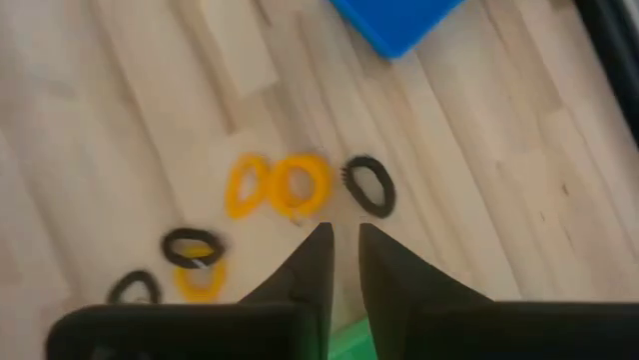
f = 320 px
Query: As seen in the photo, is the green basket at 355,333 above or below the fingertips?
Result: The green basket at 355,333 appears below the fingertips in the photo.
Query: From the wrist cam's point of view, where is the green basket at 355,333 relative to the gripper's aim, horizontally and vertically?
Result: Approximately 2.3 centimeters to the right and 15.3 centimeters down.
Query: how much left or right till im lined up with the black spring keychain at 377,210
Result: Around 4.4 centimeters to the right.
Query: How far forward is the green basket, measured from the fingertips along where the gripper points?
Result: Roughly 10.9 centimeters ahead of the tips.
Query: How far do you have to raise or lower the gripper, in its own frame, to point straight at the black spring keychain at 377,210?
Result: The TCP, moving up or down in gripper coordinates to center on the black spring keychain at 377,210, needs to go 6.6 centimeters down.
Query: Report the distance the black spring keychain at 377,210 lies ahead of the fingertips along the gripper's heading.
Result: The black spring keychain at 377,210 is 16.1 centimeters ahead.
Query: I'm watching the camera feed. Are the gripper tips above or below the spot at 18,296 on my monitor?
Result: The gripper tips appear above the spot at 18,296 in the picture.
